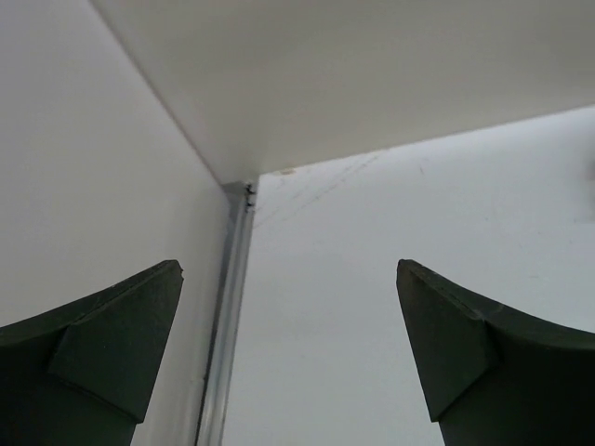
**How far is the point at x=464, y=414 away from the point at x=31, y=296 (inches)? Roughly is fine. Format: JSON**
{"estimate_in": 14}

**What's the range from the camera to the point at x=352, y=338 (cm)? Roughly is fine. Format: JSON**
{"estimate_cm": 47}

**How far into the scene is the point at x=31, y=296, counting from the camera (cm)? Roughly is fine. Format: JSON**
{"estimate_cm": 32}

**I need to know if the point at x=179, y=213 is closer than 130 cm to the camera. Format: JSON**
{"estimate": true}

